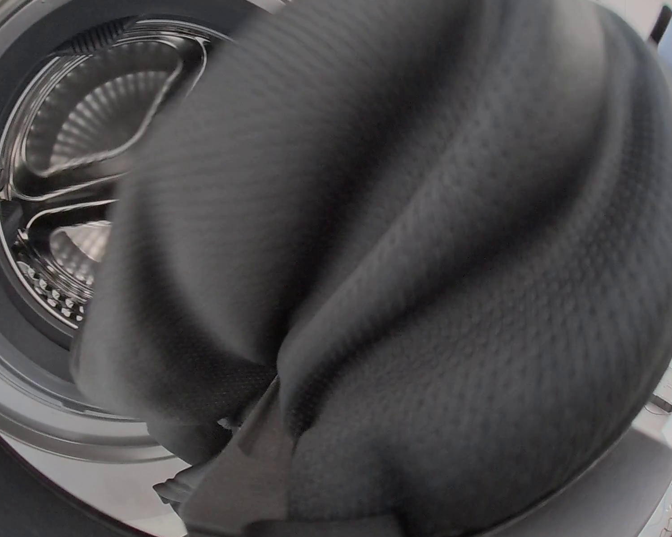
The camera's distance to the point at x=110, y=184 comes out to 23.8 centimetres.
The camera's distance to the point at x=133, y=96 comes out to 21.2 centimetres.
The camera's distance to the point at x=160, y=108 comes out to 24.7 centimetres.
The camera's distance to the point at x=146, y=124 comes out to 23.9 centimetres.
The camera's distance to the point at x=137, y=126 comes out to 23.3 centimetres.
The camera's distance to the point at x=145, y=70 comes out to 20.7 centimetres.
